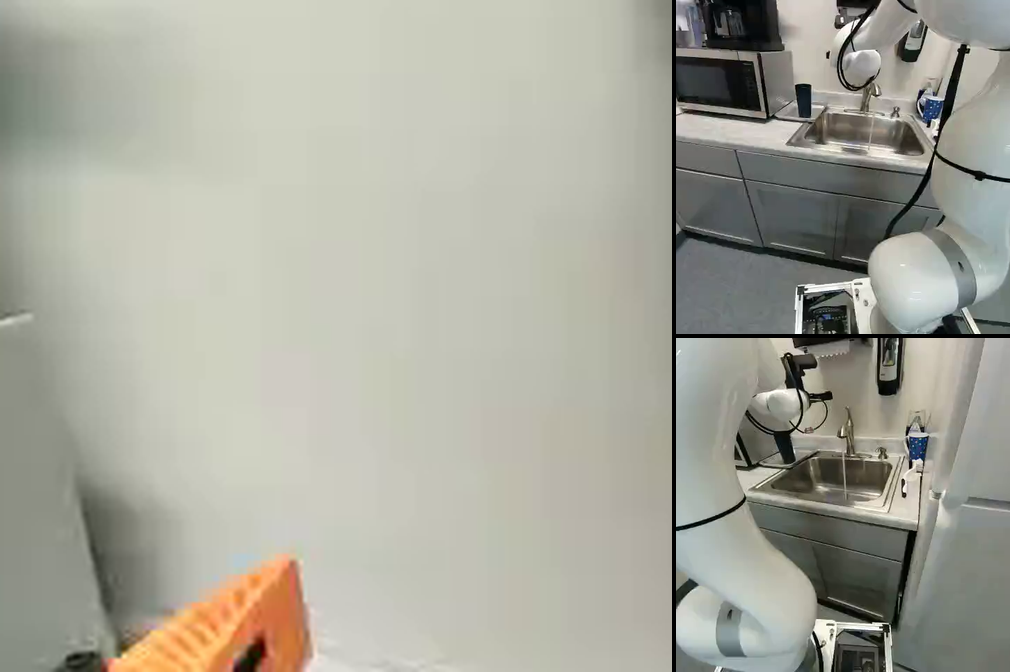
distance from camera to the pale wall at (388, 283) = 43.9 centimeters.
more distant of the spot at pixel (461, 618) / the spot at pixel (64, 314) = The spot at pixel (64, 314).
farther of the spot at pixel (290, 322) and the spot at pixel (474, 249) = The spot at pixel (290, 322).
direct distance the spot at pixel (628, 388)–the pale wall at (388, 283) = 13.4 centimeters.
